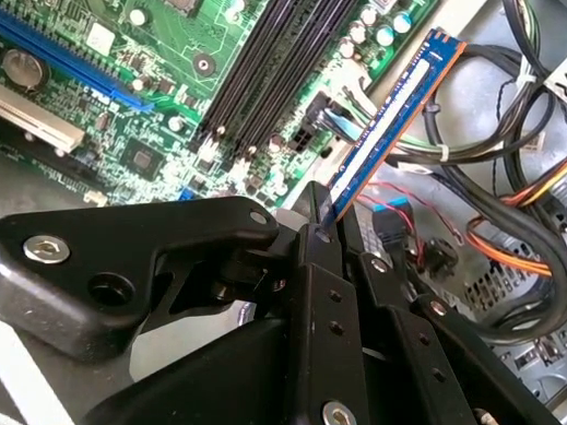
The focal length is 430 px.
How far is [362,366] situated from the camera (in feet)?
0.245

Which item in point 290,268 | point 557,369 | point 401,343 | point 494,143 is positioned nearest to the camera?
point 401,343

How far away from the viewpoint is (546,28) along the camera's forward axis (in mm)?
219

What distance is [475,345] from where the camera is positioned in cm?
10.2

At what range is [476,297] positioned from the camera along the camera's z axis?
0.298 metres

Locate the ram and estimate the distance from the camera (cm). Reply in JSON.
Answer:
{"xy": [389, 121], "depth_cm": 13.5}

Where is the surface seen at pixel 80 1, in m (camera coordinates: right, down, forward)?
(-0.103, -0.107, 0.227)

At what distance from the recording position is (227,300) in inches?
4.29

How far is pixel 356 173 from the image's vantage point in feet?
0.467

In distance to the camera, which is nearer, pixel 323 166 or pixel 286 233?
pixel 286 233

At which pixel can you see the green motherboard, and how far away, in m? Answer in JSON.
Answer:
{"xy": [122, 28], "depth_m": 0.232}

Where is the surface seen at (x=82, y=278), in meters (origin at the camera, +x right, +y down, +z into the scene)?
(-0.032, 0.010, 0.069)

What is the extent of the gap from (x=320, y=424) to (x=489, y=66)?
236mm

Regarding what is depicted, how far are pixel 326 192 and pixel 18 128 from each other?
0.668 feet

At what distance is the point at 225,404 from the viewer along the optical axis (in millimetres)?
64

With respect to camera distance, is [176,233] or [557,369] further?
[557,369]

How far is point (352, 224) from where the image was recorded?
0.141m

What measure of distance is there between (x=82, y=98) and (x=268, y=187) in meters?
0.118

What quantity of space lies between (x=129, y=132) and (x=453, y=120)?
7.60 inches
